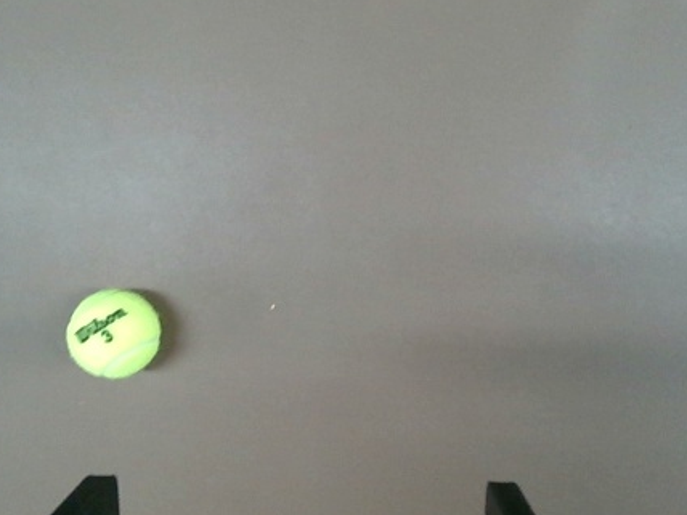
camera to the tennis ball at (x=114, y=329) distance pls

458 millimetres.

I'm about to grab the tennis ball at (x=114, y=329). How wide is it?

68 millimetres.

